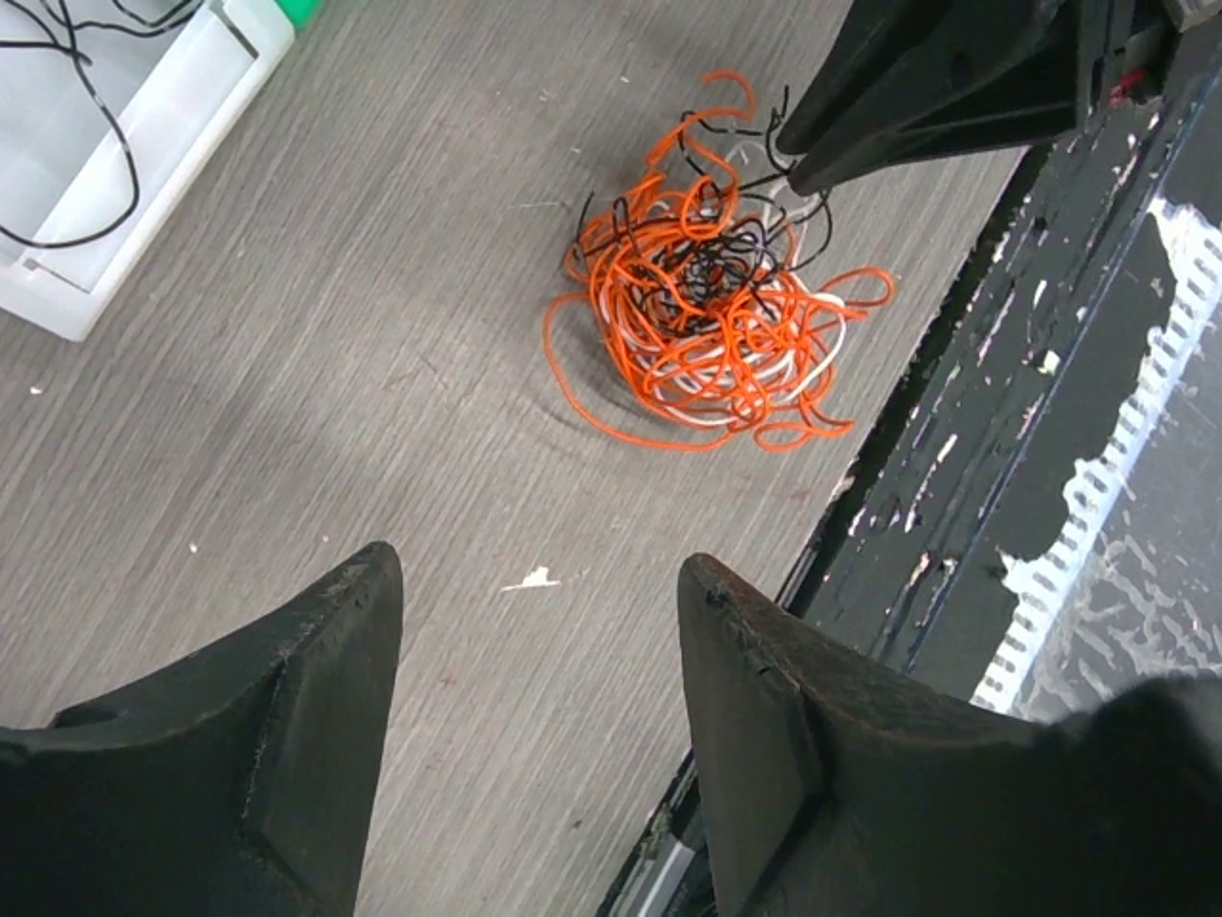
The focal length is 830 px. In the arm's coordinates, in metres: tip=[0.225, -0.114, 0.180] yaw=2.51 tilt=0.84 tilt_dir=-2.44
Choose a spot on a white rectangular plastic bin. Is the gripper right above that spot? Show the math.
White rectangular plastic bin: pixel (29, 123)
Where the gripper would land: (431, 484)
Offset right in the image ≈ -0.130 m
Offset up in the image ≈ 0.122 m
Image right, in the arm's axes = (cos(yaw), sin(yaw)) = (cos(2.51), sin(2.51)) = (-0.807, 0.590)
Image up, in the arm's axes = (-sin(yaw), cos(yaw)) = (-0.590, -0.807)
Move = offset right * image right + offset up * image up = -0.130 * (-0.807, 0.590) + 0.122 * (-0.590, -0.807) = (0.033, -0.175) m
New position = tip + move = (0.225, -0.114) + (0.033, -0.175) = (0.258, -0.289) m
Length of the move = sqrt(0.033^2 + (-0.175)^2) = 0.178 m
Lined up (within 0.02 m)? 0.178 >= 0.02, so no
